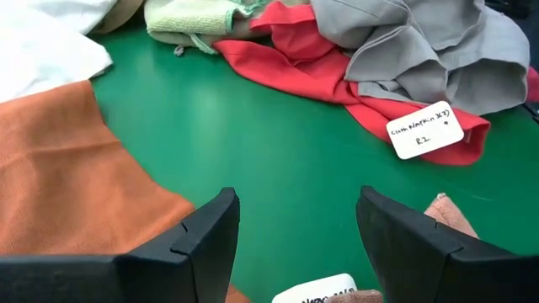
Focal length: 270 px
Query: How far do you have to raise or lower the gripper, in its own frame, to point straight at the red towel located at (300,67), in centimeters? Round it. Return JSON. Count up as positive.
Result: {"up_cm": 4}
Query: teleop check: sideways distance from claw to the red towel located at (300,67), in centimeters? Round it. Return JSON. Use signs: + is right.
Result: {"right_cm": 2}
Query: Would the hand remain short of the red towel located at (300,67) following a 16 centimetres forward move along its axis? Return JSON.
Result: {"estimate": true}
